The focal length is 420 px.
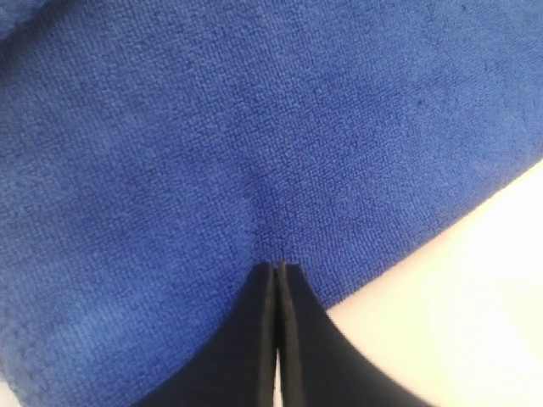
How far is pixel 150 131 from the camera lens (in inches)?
4.57

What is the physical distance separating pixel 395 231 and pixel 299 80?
0.185ft

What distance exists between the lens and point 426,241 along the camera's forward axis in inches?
5.43

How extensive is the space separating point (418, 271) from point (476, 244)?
0.085 ft

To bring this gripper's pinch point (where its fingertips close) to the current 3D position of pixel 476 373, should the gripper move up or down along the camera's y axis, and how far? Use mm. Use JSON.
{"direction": "down", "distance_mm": 38}

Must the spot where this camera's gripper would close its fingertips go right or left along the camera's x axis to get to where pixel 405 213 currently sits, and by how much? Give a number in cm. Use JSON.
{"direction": "right", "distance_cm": 4.2}

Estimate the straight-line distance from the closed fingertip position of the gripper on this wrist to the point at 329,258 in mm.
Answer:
21

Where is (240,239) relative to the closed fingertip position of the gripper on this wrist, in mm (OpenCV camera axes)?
(-10, -16, 3)

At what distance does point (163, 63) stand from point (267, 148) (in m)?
0.04

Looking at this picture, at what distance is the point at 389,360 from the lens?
141 mm

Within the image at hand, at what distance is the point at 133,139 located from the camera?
115 millimetres

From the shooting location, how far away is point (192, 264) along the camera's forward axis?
0.12 meters

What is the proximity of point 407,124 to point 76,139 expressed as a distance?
9.9cm

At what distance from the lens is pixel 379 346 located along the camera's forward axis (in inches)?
5.49

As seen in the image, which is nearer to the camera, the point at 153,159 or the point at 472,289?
the point at 153,159

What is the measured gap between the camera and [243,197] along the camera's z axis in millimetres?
124

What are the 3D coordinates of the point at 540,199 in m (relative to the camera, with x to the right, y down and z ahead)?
(0.102, 0.006, 0.159)

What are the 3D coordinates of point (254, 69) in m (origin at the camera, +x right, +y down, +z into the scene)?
(-0.004, -0.034, 0.123)

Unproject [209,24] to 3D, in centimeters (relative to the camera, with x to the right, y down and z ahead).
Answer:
(-1.7, -4.6, 12.1)

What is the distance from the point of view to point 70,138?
0.11 m

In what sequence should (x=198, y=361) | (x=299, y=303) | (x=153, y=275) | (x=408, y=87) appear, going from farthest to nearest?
1. (x=408, y=87)
2. (x=153, y=275)
3. (x=299, y=303)
4. (x=198, y=361)

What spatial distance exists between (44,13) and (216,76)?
0.05 m

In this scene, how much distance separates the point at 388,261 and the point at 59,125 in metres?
0.10

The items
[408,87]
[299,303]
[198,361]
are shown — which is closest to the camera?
[198,361]

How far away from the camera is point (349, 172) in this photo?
13.1cm

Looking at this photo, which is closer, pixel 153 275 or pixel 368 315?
pixel 153 275
